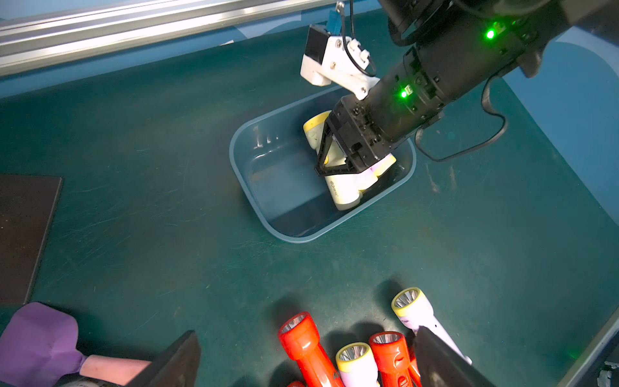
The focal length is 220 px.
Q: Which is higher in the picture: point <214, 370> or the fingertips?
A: The fingertips
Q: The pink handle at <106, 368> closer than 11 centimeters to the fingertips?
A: No
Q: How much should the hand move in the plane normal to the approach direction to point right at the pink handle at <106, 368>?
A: 20.1 centimeters to the left / 14.6 centimeters down
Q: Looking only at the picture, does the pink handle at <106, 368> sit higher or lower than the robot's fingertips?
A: Lower
